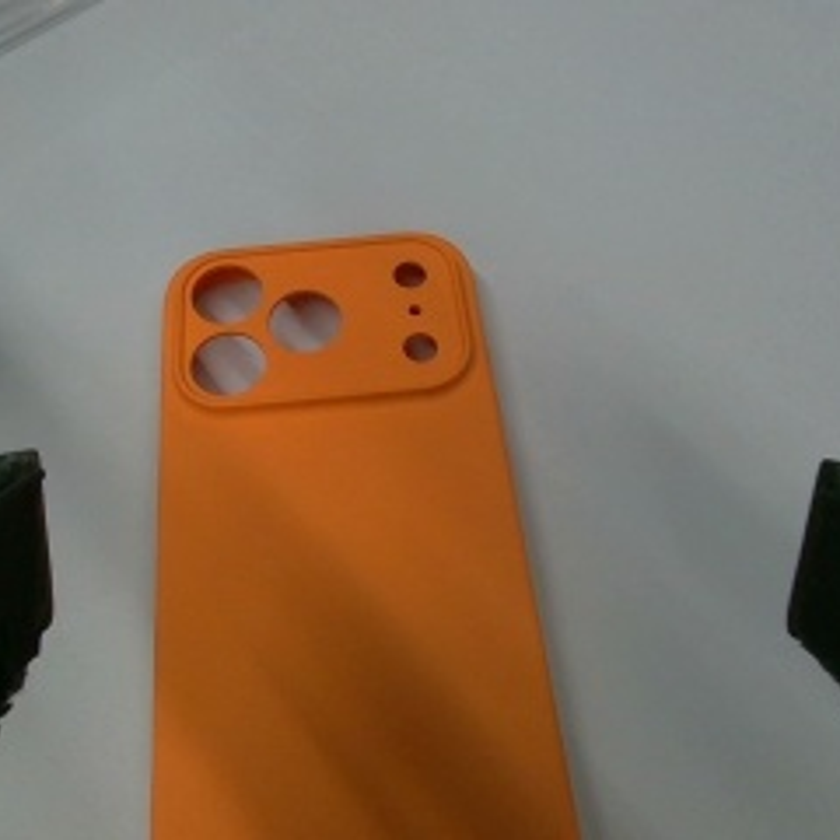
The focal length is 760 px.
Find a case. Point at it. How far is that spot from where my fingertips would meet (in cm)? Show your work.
Where the fingertips would meet: pixel (402, 464), depth ≈ 11.2 cm
Case: pixel (337, 579), depth ≈ 15.2 cm
Ahead = object depth - fingertip depth = 15.2 - 11.2 = 4.0 cm
Right of the fingertips ≈ -1.0 cm
Down from the fingertips ≈ 2.5 cm
Total distance = √(ahead² + right² + down²) = √(4.0² + (-1.0)² + 2.5²) = 4.8 cm
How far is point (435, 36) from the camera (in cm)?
23.7
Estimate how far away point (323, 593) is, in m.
0.151
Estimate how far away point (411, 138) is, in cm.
21.9
